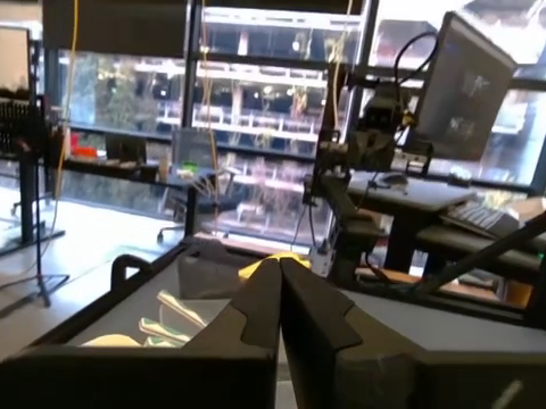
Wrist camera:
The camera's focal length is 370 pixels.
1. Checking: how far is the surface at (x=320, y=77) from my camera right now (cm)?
345.6 centimetres
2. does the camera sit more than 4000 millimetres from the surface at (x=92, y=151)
no
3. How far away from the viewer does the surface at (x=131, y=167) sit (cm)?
221.8 centimetres
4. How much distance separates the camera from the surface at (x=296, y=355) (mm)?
84 millimetres
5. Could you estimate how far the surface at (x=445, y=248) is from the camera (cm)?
104.4 centimetres
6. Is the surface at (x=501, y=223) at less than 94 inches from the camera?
yes
